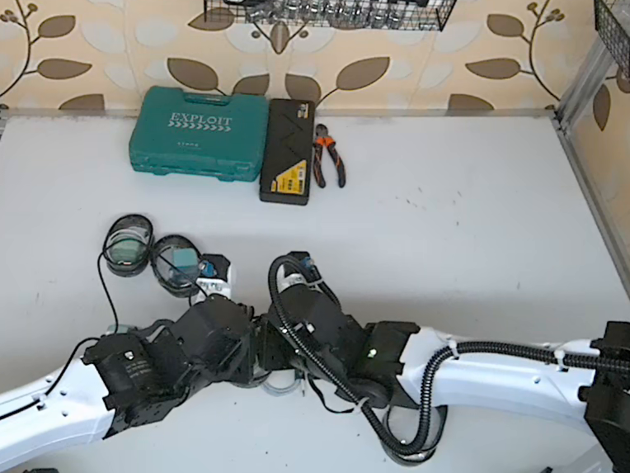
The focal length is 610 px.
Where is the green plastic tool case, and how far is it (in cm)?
(179, 134), 114.2 cm
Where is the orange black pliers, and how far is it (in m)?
(322, 141), 1.169 m
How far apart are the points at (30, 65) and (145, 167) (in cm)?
31.6
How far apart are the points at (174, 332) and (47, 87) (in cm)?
76.5
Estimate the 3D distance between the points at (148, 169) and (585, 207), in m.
0.793
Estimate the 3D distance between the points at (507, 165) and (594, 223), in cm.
17.5
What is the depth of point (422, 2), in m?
0.868
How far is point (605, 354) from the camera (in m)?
0.486
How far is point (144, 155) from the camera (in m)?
1.100
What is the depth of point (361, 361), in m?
0.633
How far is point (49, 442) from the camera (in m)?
0.511
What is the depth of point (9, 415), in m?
0.488
